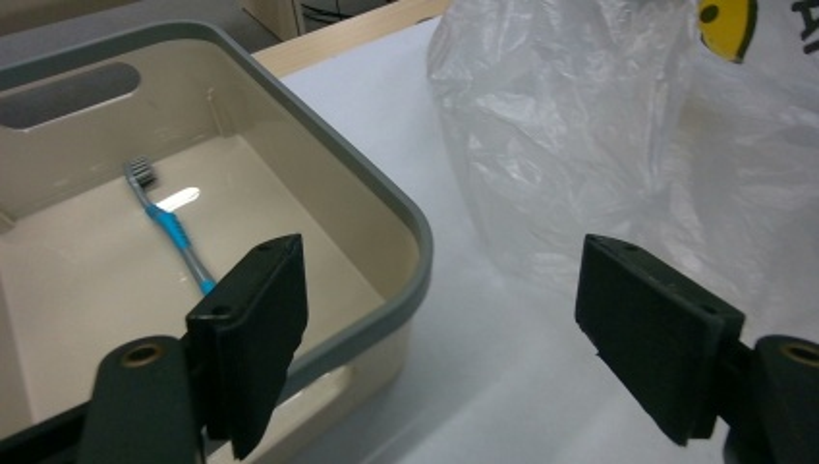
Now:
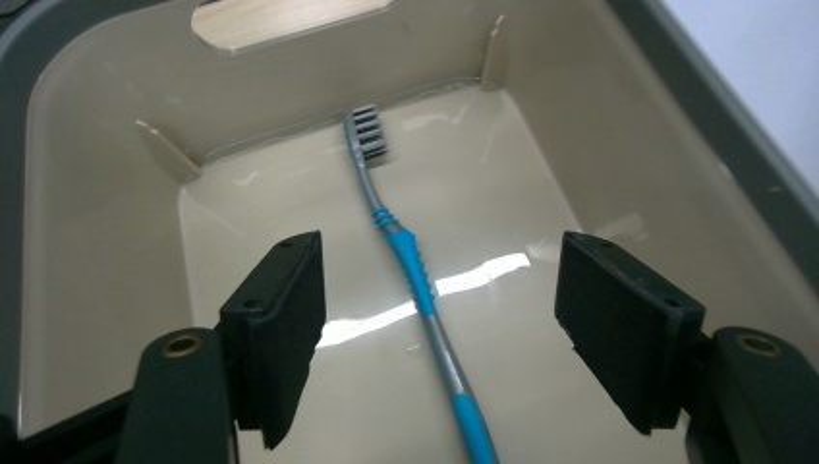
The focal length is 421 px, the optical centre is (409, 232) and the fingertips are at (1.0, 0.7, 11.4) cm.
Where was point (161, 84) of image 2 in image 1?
out of view
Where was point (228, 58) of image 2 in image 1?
[23, 136]
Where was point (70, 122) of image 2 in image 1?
out of view
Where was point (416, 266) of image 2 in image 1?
[176, 229]
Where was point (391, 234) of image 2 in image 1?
[158, 217]
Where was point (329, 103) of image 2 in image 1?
[113, 161]
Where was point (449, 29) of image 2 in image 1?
[182, 102]
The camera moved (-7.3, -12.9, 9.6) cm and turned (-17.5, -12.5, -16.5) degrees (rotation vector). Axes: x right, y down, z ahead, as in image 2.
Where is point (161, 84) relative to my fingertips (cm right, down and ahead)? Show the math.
In image 1: out of view, so can't triangulate
Depth by eye ≈ 16.6 cm
Right of the camera = (x - centre x) * depth / focal length = (161 - 409) * 16.6 / 421 = -9.8 cm
Down from the camera = (y - centre y) * depth / focal length = (84 - 232) * 16.6 / 421 = -5.8 cm
From the fingertips = (right, down, depth) - fingertips = (-9.8, -5.8, 16.6) - (1.0, 0.7, 11.4) = (-10.8, -6.5, 5.2) cm
Would closing now pinch that exact spot? no
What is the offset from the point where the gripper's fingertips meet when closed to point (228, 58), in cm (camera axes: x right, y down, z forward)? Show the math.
In image 1: (23, 136)
Lens distortion: small
Without the rotation = (23, 136) rotated by (17.5, 12.5, 16.5) degrees = (180, -83)
Parallax in y = -83 - 58 = -141 px
Pixels from centre = -83 - 232 = -315 px
Depth = (focal length * move down - pixels from centre * move ahead) / parallax = (421 * (-12.9) - (-315) * 9.6) / (-141) = (-5430.9 - (-3024)) / (-141) = -2406.9 / (-141) = 17.1 cm
Right of the camera = (x - centre x) * depth / focal length = (228 - 409) * 17.1 / 421 = -7.4 cm
Down from the camera = (y - centre y) * depth / focal length = (58 - 232) * 17.1 / 421 = -7.1 cm
From the fingertips = (right, down, depth) - fingertips = (-7.4, -7.1, 17.1) - (1.0, 0.7, 11.4) = (-8.4, -7.8, 5.7) cm
Would closing now pinch that exact spot? no
